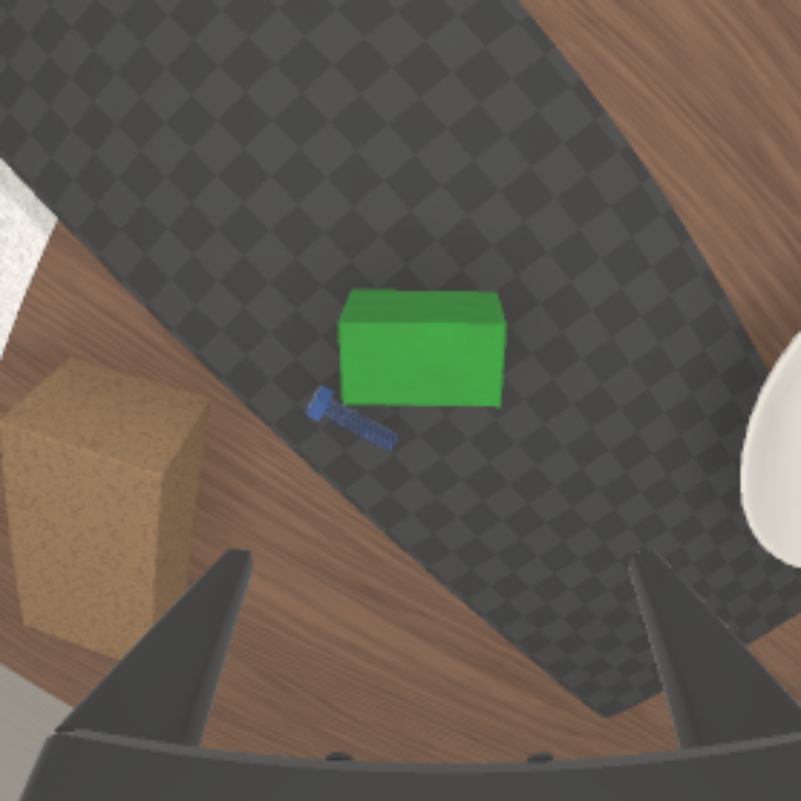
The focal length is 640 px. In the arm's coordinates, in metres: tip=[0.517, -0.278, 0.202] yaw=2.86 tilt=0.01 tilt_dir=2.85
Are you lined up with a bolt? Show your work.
Bolt: pixel (350, 416)
Going straight down, the gripper lands at: (439, 393)
Error right in the image ≈ -0.042 m
Error up in the image ≈ -0.029 m
Image right, in the arm's axes = (cos(yaw), sin(yaw)) = (cos(2.86), sin(2.86)) = (-0.961, 0.278)
Image up, in the arm's axes = (-sin(yaw), cos(yaw)) = (-0.278, -0.961)
Move = error right × image right + error up × image up = -0.042 × (-0.961, 0.278) + (-0.029) × (-0.278, -0.961) = (0.048, 0.016) m
New position = tip + move = (0.517, -0.278) + (0.048, 0.016) = (0.565, -0.262) m
Distance to move = √(0.048² + 0.016²) = 0.051 m
Lined up (within 0.02 m)? 0.051 ≥ 0.02, so no
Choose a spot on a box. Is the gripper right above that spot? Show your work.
Box: pixel (102, 502)
Going straight down, the gripper lands at: (439, 393)
Error right in the image ≈ -0.148 m
Error up in the image ≈ -0.039 m
Image right, in the arm's axes = (cos(yaw), sin(yaw)) = (cos(2.86), sin(2.86)) = (-0.961, 0.278)
Image up, in the arm's axes = (-sin(yaw), cos(yaw)) = (-0.278, -0.961)
Move = error right × image right + error up × image up = -0.148 × (-0.961, 0.278) + (-0.039) × (-0.278, -0.961) = (0.153, -0.004) m
New position = tip + move = (0.517, -0.278) + (0.153, -0.004) = (0.670, -0.282) m
Distance to move = √(0.153² + (-0.004)²) = 0.153 m
Lined up (within 0.02 m)? 0.153 ≥ 0.02, so no
